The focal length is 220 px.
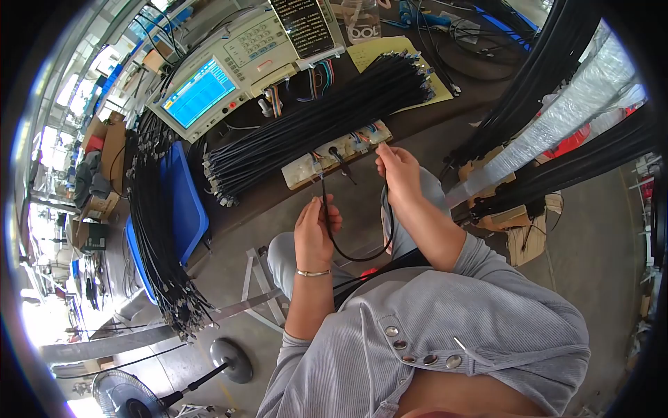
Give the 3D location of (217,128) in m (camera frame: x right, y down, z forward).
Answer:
(-0.330, -0.227, 0.510)

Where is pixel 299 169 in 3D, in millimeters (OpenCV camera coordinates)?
(-70, -78, 421)

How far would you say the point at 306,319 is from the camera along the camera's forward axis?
343 mm

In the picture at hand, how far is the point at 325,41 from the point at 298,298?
0.483 m

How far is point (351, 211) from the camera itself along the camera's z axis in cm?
111.2

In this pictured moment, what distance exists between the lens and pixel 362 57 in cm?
45.3

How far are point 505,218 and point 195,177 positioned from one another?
3.306 feet

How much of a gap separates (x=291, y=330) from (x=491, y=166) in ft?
1.621

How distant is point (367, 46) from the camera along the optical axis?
44.5cm

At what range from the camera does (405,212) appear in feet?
1.156

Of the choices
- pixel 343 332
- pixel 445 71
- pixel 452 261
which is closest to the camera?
pixel 343 332

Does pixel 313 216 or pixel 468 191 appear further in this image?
pixel 468 191

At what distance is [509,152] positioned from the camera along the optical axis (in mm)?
257

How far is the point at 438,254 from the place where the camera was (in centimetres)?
33.6

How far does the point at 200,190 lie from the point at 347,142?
0.387m

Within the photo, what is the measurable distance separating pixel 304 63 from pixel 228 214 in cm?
36.7

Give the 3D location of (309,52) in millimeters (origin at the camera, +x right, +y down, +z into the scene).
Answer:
(-50, -305, 335)

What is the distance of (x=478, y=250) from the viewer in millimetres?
309

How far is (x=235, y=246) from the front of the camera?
1.245 meters

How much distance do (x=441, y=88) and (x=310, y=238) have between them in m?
0.430

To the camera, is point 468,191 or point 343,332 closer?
point 343,332

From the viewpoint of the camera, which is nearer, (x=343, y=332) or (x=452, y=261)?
(x=343, y=332)

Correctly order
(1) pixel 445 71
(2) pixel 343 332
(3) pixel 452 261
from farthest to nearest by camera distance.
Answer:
1. (1) pixel 445 71
2. (3) pixel 452 261
3. (2) pixel 343 332
